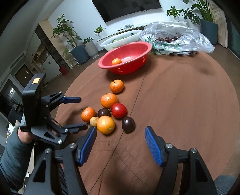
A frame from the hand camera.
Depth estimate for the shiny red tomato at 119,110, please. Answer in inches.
The distance between the lens and the shiny red tomato at 119,110 is 7.0 inches.

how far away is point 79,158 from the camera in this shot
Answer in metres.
The camera sees point 79,158 at a depth of 0.064 metres.

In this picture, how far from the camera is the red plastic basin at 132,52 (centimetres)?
The camera is separated from the red plastic basin at 132,52 by 33.6 centimetres.

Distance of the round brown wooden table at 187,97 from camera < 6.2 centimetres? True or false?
False

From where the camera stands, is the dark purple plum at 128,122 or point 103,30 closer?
When the dark purple plum at 128,122 and point 103,30 are compared by distance to the camera, the closer is the dark purple plum at 128,122.

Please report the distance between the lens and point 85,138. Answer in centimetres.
Point 85,138 sits 8.8 centimetres from the camera.

